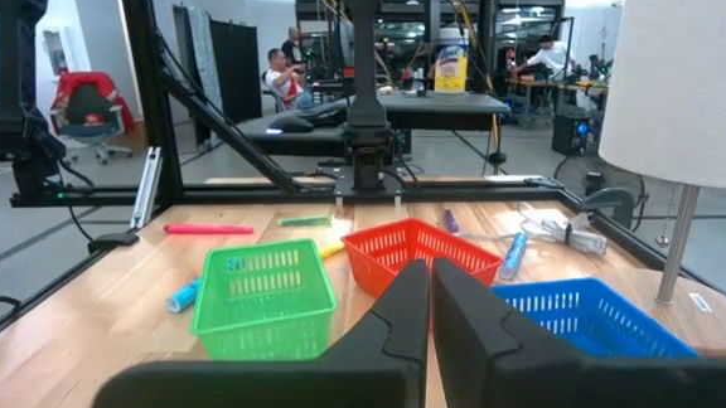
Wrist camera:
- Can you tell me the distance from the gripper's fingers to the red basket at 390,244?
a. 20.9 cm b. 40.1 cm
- b
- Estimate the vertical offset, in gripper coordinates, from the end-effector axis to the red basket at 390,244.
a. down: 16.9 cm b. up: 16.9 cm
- a
